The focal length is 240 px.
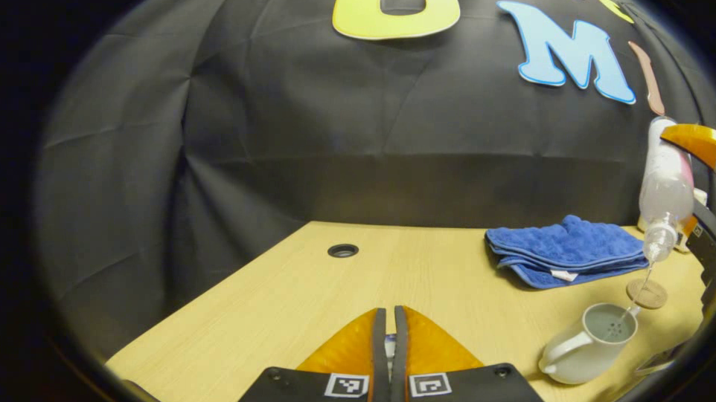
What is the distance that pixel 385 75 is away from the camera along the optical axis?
0.445 meters

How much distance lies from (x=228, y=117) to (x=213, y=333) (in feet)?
1.889

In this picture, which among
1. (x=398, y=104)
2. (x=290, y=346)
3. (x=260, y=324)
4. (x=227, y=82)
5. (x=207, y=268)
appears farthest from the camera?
(x=207, y=268)

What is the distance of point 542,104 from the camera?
357 mm

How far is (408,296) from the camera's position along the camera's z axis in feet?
0.952

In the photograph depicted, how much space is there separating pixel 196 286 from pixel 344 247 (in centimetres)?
63.4

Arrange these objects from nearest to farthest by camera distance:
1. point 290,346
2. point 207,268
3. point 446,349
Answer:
point 446,349
point 290,346
point 207,268

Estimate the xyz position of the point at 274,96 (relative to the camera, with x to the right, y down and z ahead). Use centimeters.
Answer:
(-21.2, -28.8, 50.7)

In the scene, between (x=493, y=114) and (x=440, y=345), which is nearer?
(x=440, y=345)

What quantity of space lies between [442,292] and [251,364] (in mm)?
264

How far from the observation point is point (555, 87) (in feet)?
1.085

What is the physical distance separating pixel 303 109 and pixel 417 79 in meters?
0.266

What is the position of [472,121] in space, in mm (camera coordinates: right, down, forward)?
(229, -188, 423)

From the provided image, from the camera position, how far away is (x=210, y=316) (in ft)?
0.781

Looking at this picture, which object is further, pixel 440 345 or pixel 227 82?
pixel 227 82

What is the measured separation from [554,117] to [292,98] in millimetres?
596

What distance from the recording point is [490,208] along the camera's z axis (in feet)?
1.510

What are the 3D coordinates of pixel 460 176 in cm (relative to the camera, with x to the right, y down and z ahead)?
(21.3, -6.0, 46.3)

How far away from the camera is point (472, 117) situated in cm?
42.0

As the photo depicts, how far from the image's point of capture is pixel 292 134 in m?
0.531

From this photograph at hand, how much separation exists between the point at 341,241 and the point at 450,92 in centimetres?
42.6

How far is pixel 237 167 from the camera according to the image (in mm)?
595

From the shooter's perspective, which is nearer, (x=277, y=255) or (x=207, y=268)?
(x=277, y=255)
